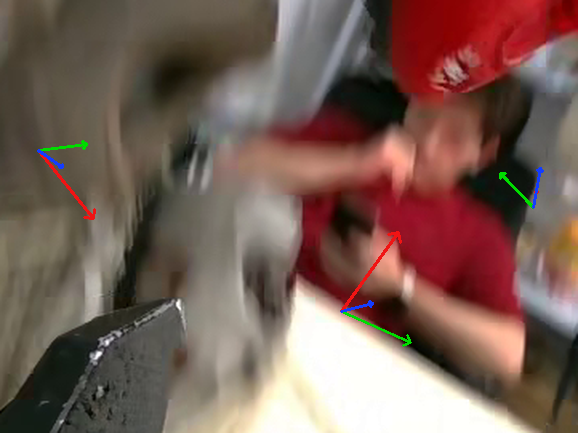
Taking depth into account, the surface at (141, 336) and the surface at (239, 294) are 15.7cm apart.
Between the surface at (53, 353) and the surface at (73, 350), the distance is 0.3cm.
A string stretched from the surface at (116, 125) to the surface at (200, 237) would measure 5.4cm.
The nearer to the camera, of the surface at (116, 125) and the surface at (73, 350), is the surface at (73, 350).
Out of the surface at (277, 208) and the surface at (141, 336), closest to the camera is the surface at (141, 336).
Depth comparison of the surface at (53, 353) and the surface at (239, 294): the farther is the surface at (239, 294).
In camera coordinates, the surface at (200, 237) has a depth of 24.3cm.
